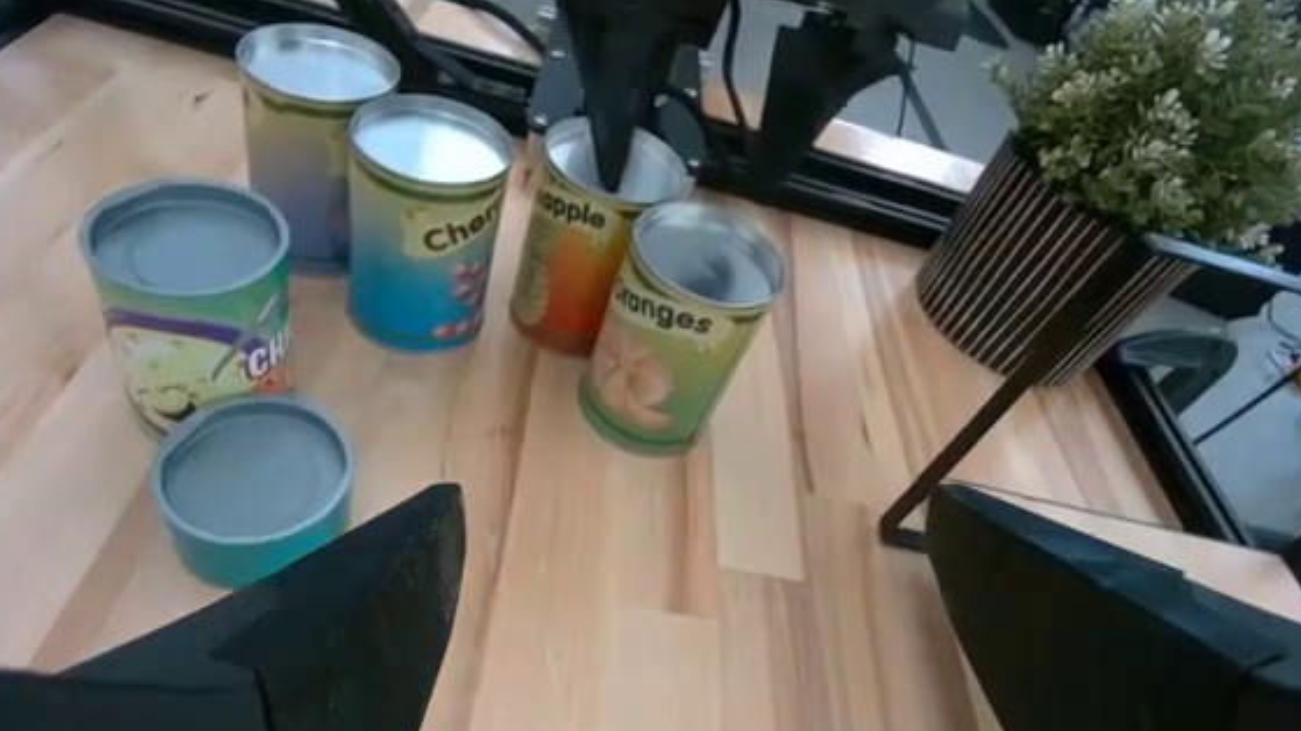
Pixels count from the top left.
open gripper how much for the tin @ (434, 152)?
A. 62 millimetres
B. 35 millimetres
A
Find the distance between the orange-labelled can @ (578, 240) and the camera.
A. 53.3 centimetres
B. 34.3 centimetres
B
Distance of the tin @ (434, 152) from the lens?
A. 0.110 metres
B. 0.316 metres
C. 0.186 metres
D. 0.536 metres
B
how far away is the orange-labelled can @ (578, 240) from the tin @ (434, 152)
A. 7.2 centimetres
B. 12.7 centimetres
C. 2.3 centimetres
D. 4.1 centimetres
A
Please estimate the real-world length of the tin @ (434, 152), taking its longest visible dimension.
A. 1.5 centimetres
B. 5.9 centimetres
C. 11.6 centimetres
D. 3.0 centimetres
C
